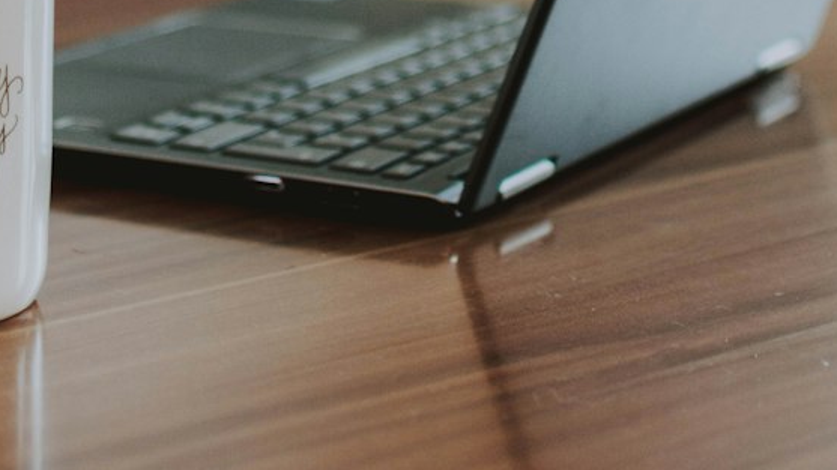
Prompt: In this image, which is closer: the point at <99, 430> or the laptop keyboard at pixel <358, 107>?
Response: Of the point at <99, 430> and the laptop keyboard at pixel <358, 107>, the lower depth value goes to the point at <99, 430>.

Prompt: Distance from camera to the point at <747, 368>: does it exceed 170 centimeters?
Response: No

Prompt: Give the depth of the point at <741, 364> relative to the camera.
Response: The picture puts the point at <741, 364> at a depth of 93.5 centimeters.

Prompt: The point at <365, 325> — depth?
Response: The distance from the camera to the point at <365, 325> is 95.4 centimeters.

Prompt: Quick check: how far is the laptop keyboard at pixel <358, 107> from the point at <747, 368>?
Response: A string stretched from the laptop keyboard at pixel <358, 107> to the point at <747, 368> would measure 22.6 centimeters.

